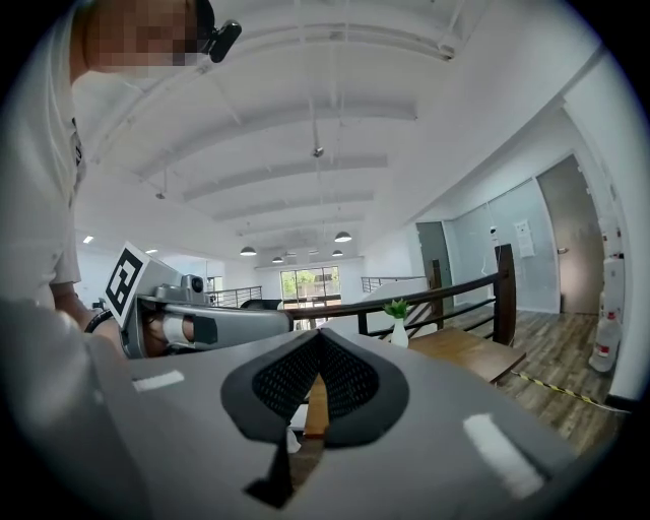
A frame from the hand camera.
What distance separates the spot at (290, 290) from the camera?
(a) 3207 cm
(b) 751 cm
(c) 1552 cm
b
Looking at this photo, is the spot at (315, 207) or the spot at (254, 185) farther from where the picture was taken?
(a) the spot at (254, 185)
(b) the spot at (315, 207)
b
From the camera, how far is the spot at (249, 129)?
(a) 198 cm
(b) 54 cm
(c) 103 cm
a
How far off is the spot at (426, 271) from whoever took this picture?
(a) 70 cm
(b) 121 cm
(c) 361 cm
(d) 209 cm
c
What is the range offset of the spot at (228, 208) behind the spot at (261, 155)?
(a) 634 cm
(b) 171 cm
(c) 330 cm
b
